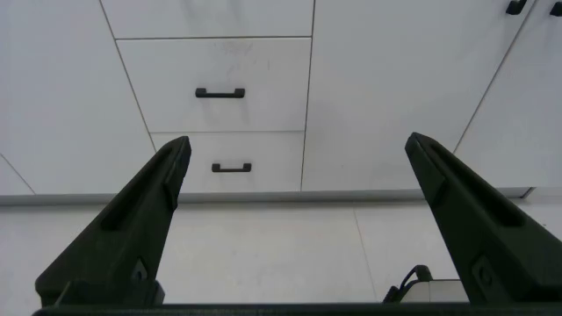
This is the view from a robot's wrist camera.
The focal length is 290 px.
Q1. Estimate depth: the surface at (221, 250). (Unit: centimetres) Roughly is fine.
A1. 79 centimetres

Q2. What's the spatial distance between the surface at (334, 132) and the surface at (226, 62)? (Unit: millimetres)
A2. 293 millimetres

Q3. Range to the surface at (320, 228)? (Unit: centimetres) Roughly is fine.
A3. 84 centimetres

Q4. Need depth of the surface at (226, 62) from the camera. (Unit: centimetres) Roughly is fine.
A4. 57 centimetres

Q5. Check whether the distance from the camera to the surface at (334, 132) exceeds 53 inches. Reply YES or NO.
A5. NO

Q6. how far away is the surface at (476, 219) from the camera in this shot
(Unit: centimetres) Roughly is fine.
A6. 9 centimetres

